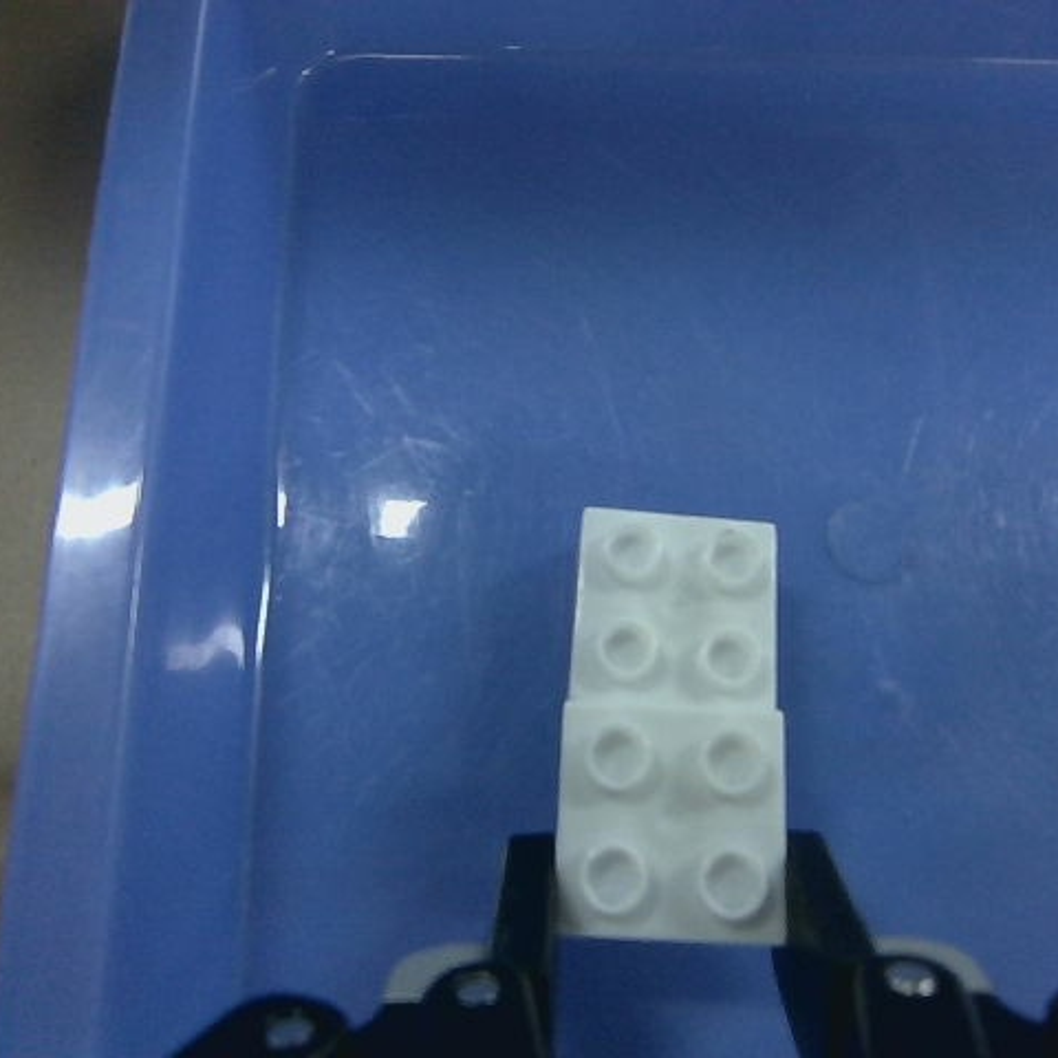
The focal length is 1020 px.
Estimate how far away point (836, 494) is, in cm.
19.1
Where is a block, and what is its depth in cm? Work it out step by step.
Position in the image: (668, 836)
Edges: (670, 516), (670, 940)
Size in the image = 940 - 516 = 424 px
True size ≈ 6.2 cm
Depth = focal length * true size / size in the image = 1020 * 6.2 / 424 = 14.9 cm
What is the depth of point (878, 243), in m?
0.212
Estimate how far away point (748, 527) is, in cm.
16.3
